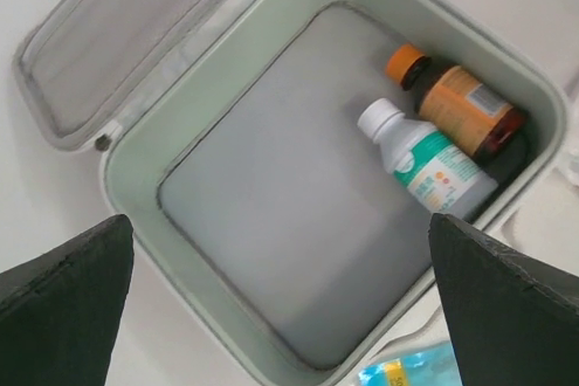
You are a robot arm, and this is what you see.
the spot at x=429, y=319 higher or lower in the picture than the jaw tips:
Lower
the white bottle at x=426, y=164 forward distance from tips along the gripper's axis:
13.0 centimetres
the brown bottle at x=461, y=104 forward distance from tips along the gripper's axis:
16.2 centimetres
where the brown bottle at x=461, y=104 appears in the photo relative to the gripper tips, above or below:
Above
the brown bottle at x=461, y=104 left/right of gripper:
Right
